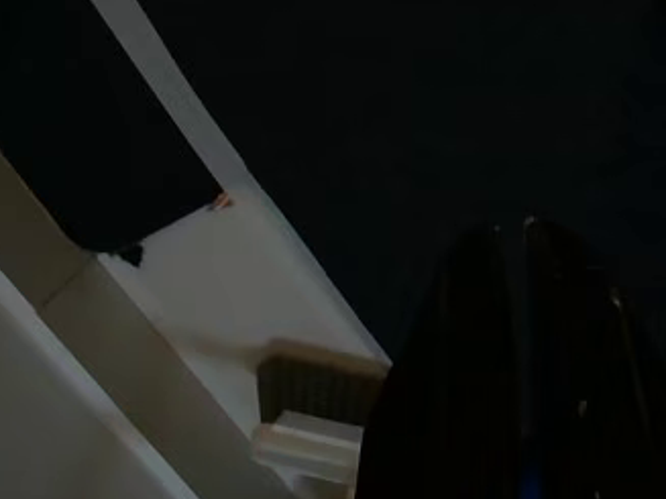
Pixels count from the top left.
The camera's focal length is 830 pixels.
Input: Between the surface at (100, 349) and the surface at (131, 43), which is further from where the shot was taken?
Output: surface at (100, 349)
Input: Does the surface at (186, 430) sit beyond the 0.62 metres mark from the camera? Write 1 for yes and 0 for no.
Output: 1
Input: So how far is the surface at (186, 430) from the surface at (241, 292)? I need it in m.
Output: 0.151
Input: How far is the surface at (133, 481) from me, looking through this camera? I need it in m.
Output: 0.798
